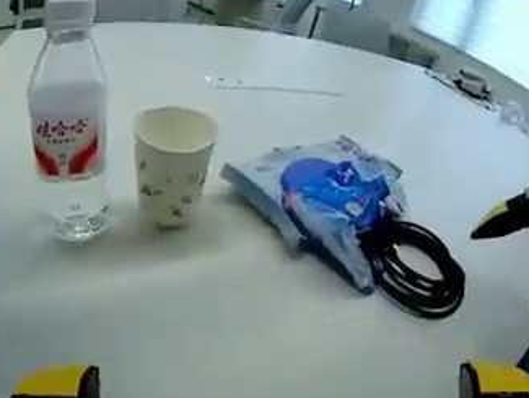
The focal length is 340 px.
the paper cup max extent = 0.097 metres
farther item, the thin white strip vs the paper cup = The thin white strip
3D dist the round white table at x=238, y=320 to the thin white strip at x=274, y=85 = 0.508 metres
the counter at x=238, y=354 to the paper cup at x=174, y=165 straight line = 0.130 metres
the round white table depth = 0.222 metres
